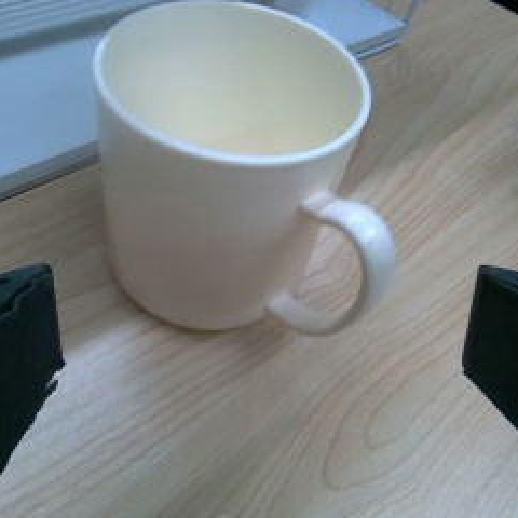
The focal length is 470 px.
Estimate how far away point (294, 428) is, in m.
0.168
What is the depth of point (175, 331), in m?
0.185
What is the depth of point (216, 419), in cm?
16.7
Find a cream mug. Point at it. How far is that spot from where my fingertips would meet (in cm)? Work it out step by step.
Where the fingertips would meet: pixel (253, 290), depth ≈ 11.4 cm
Cream mug: pixel (234, 100), depth ≈ 18.2 cm
Forward = object depth − fingertip depth = 18.2 − 11.4 = 6.8 cm
Right of the fingertips ≈ -0.2 cm
Down from the fingertips ≈ -6.9 cm
Distance = √(forward² + right² + down²) = √(6.8² + (-0.2)² + (-6.9)²) = 9.7 cm
